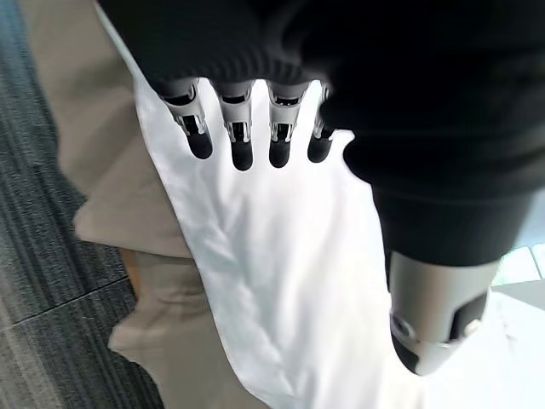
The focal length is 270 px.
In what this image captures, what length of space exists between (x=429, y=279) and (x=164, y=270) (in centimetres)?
28.3

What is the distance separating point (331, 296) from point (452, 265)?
0.607 feet

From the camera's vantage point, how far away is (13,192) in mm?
588

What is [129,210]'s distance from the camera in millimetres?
290

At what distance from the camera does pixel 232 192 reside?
234 millimetres

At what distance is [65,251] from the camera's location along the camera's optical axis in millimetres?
617

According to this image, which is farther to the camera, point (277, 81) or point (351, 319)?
point (351, 319)

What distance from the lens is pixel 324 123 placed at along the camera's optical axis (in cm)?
6.8

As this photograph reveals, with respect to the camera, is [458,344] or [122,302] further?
[122,302]

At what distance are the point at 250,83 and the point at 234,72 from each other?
60 mm

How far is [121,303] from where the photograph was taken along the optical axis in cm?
65.3

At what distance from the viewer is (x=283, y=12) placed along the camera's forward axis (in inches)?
2.05

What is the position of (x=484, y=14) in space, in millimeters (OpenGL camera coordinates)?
(29, 29, -37)

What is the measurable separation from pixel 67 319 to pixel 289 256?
628 millimetres

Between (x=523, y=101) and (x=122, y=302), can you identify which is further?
(x=122, y=302)

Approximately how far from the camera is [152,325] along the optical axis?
0.31m

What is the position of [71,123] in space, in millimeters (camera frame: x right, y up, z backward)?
(-241, 112, -312)
